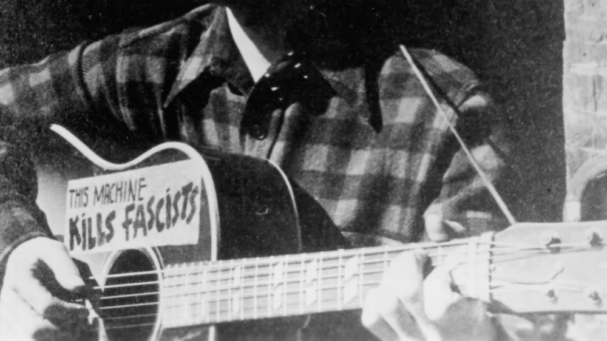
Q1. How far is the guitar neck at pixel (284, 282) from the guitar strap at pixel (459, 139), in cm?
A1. ~29.2 cm

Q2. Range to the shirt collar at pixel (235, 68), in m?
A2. Approximately 1.573 m.

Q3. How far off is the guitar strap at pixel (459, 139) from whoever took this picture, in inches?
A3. 55.2 in.

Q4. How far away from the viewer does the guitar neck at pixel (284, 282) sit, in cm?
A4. Its depth is about 137.6 cm.

